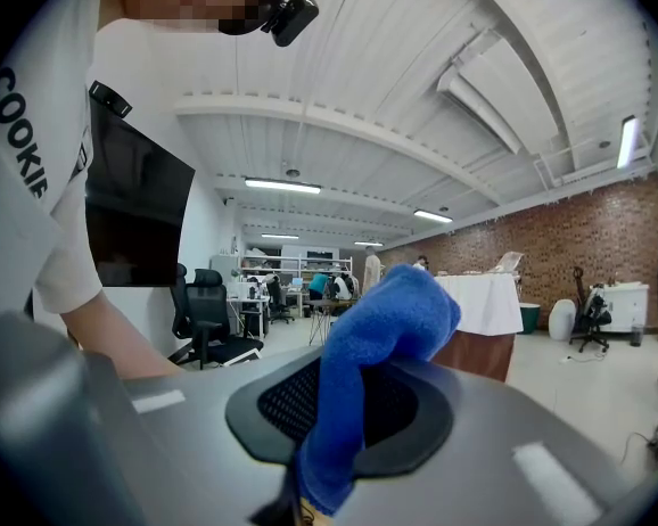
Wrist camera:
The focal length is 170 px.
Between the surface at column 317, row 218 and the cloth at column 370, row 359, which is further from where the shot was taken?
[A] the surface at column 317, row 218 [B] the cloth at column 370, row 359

A

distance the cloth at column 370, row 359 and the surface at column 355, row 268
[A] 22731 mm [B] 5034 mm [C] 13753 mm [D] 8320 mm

B

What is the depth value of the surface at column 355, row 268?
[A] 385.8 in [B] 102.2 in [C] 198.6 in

C

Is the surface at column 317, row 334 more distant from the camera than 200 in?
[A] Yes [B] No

B

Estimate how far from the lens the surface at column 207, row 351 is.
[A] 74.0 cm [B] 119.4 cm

B

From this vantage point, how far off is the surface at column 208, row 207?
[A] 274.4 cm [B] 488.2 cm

A

